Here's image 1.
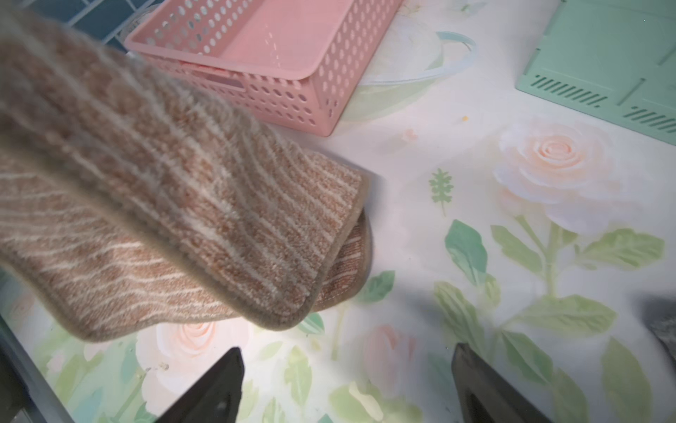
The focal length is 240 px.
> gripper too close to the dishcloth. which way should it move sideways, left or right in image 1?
Right
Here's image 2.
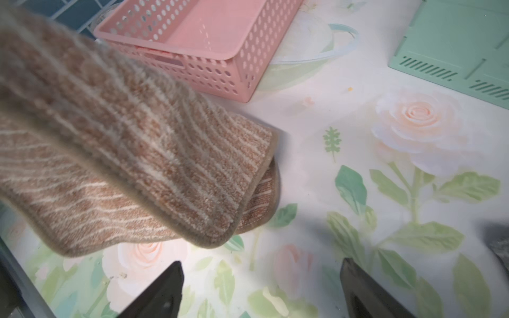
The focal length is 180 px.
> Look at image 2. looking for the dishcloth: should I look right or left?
Left
